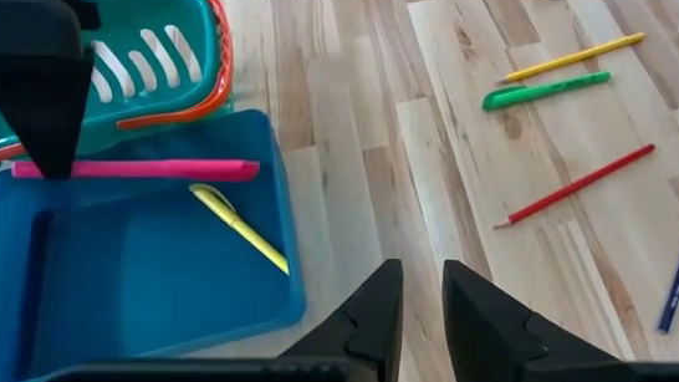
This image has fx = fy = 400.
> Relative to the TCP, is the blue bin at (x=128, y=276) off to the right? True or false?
false
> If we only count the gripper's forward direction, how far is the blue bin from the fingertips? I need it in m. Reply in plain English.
0.23 metres ahead.
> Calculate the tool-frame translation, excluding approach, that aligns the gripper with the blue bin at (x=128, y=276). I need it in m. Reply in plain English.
The alignment correction needed for the blue bin at (x=128, y=276) in the gripper's own frame is 0.25 metres left and 0.13 metres down.
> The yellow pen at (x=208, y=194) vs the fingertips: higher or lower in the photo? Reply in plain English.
The yellow pen at (x=208, y=194) is higher in the photo.
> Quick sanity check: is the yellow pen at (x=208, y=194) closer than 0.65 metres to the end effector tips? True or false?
true
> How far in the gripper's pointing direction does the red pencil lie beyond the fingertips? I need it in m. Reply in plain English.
Approx. 0.28 metres.
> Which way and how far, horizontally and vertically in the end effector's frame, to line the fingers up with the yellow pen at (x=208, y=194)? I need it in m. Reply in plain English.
It's 0.19 metres left and 0.06 metres down in the gripper's frame.
